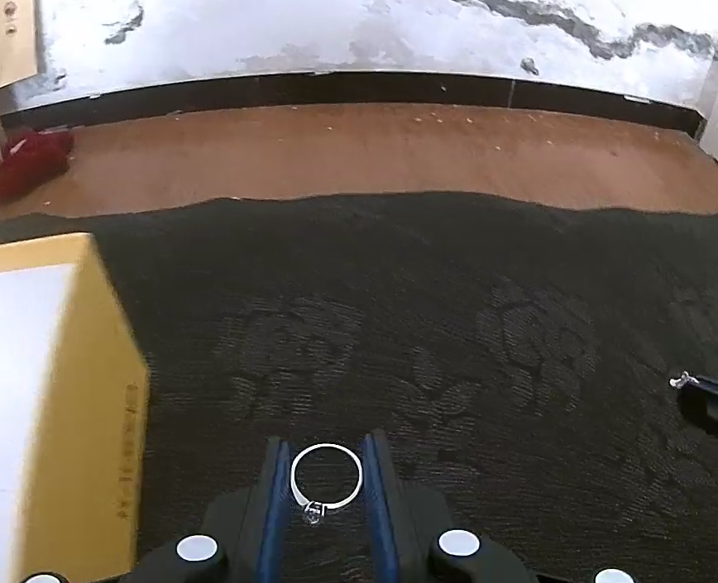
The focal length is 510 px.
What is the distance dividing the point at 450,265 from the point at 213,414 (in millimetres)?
191

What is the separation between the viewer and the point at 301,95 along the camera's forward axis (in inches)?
56.79

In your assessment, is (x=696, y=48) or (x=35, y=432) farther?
(x=696, y=48)

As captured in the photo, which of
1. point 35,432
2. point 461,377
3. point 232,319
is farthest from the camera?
point 232,319

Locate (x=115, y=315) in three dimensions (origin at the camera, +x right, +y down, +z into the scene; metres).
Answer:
(-0.119, 0.011, 0.229)

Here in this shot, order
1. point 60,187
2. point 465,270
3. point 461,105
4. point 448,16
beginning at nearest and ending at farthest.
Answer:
point 465,270
point 60,187
point 448,16
point 461,105

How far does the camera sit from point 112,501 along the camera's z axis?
18.9cm

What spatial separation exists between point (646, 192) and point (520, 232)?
1150 mm

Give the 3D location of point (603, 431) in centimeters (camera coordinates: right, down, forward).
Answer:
(14.6, 8.0, 26.7)

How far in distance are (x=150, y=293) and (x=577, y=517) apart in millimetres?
299

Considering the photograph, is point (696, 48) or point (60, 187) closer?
point (60, 187)

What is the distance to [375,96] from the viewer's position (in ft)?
4.814

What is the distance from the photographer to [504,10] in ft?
4.248

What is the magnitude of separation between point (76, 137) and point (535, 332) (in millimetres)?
1523

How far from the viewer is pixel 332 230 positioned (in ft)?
1.236

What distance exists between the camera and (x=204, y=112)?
56.62 inches

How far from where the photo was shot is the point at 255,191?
1.161m

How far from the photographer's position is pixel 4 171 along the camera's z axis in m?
1.117

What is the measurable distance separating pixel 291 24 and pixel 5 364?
52.67 inches

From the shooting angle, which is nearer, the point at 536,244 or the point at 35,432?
the point at 35,432

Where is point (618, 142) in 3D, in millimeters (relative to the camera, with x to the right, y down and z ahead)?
(850, -492, 1454)

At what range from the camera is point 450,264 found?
356 millimetres

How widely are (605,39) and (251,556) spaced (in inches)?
68.85
